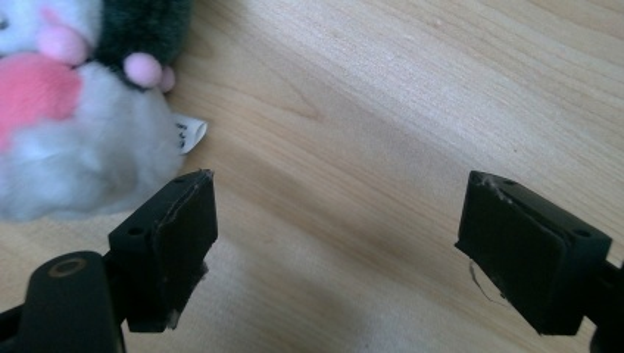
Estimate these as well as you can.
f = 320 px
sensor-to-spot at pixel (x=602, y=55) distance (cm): 13.0
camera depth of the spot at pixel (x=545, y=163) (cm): 12.9
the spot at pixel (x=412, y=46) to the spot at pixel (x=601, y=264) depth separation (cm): 6.6
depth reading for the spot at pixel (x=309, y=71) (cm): 12.7
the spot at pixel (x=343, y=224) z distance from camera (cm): 12.6
